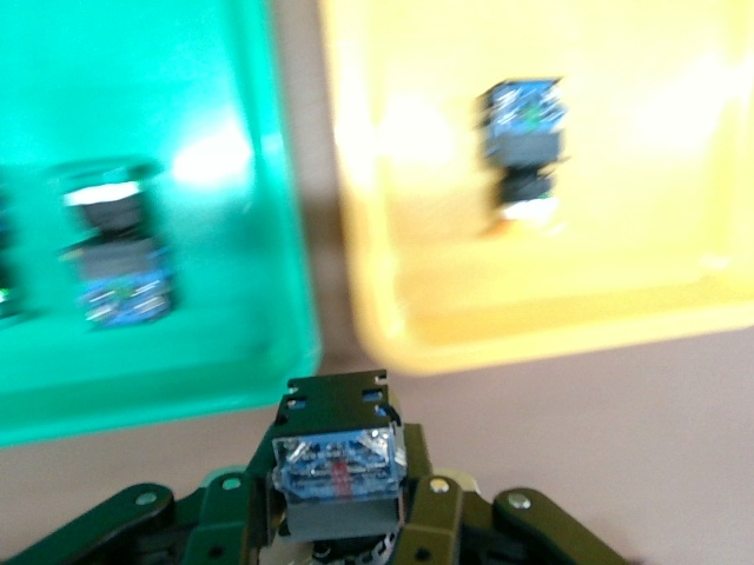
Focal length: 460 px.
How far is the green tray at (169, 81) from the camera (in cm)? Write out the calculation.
Physical span ≈ 14.6 cm
Edge pixels: (11, 222), (298, 222)
Span in pixels = 298 - 11 = 287 px
Depth = focal length · physical span / span in pixels = 460 · 14.6 / 287 = 23.4 cm
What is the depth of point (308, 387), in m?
0.146
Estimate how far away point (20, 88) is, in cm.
21.5
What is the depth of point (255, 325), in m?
0.255
